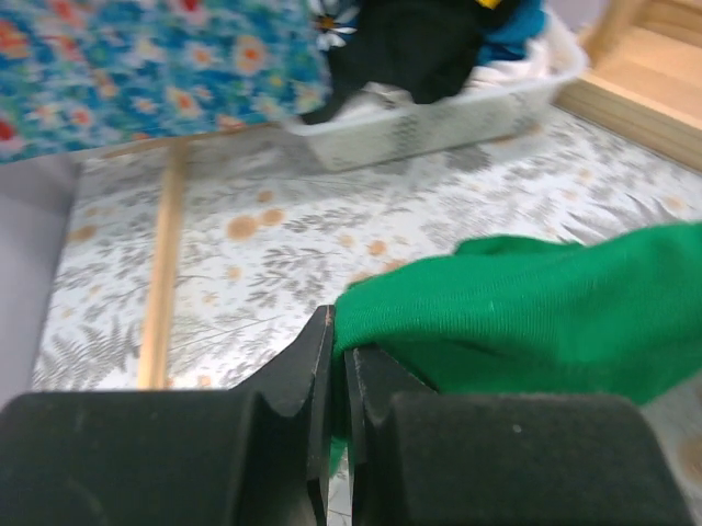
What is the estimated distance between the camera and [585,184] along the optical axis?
50.6 centimetres

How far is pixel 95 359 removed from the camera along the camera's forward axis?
18.50 inches

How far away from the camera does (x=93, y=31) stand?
0.401 m

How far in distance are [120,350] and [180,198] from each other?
0.209 meters

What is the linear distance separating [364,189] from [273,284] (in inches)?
6.69

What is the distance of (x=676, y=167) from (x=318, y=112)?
1.389ft

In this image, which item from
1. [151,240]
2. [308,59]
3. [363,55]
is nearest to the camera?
[308,59]

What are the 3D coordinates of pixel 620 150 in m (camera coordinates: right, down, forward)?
(0.343, -0.144, 0.525)

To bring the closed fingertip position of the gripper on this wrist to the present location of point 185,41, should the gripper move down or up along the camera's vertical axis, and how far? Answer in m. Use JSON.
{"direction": "up", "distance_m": 0.230}

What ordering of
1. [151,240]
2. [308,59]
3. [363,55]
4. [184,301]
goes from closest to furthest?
[308,59] < [363,55] < [184,301] < [151,240]

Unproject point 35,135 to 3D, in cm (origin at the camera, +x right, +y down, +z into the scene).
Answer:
(-33.4, -14.4, 46.3)

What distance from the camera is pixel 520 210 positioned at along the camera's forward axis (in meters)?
0.498

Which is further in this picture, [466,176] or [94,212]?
[94,212]

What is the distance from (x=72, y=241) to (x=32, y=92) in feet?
0.662

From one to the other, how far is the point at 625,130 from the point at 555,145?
0.082 m

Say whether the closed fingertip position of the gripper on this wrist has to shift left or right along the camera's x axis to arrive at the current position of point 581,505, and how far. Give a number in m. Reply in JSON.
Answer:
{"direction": "right", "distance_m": 0.018}

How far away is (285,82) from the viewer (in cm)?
41.8

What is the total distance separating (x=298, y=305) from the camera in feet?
1.545

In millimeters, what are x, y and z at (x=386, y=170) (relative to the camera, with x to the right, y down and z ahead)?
(58, -126, 561)

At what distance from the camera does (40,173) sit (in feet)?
2.027

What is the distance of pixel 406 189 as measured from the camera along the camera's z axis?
0.540 meters

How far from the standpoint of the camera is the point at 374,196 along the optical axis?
1.773ft

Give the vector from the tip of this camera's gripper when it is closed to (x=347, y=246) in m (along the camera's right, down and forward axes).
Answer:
(0.007, -0.043, 0.356)

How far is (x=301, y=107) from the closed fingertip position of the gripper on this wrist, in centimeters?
34.5

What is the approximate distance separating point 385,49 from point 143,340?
15.22 inches

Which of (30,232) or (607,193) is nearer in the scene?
(607,193)
